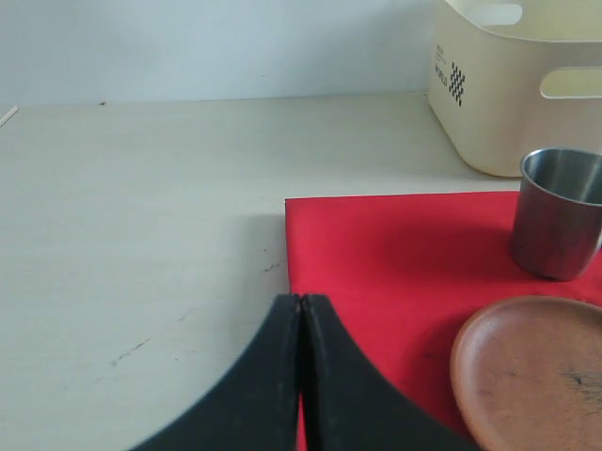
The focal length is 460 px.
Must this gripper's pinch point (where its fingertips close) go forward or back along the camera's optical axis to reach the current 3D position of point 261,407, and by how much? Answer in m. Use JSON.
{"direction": "back", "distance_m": 0.051}

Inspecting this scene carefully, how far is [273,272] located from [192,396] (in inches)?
4.59

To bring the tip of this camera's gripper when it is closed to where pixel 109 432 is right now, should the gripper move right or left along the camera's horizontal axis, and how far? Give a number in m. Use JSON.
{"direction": "left", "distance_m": 0.113}

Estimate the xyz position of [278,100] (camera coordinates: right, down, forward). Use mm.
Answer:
(-29, -150, 661)

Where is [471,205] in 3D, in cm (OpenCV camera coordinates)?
(15.7, 0.1, 42.4)

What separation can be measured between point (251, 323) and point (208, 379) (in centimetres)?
5.0

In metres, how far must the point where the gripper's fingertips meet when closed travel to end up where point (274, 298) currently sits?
0.239

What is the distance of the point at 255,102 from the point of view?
0.654 metres

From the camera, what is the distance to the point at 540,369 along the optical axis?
280mm

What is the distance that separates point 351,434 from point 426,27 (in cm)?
63.3

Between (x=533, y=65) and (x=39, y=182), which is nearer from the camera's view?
(x=533, y=65)

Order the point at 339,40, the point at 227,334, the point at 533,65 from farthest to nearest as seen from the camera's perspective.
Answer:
the point at 339,40 > the point at 533,65 > the point at 227,334

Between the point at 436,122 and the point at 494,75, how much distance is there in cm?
16.3

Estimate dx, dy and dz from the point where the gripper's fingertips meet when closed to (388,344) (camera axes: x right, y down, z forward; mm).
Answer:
(57, 60, 185)

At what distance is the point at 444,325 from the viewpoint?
318 millimetres

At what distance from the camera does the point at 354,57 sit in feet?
2.080

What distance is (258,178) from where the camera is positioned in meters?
0.496

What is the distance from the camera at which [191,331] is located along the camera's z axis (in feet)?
1.088

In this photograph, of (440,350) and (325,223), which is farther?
(325,223)

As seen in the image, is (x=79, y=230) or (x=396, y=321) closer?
(x=396, y=321)

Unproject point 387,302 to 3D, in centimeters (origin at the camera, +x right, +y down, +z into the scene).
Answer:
(6.3, 7.0, 33.5)

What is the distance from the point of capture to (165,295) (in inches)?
14.22

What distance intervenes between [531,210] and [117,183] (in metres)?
0.394

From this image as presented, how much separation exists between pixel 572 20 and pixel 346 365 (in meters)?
0.634

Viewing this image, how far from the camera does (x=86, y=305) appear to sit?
355 mm

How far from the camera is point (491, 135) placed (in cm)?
45.7

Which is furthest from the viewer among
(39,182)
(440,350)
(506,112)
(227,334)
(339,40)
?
(339,40)
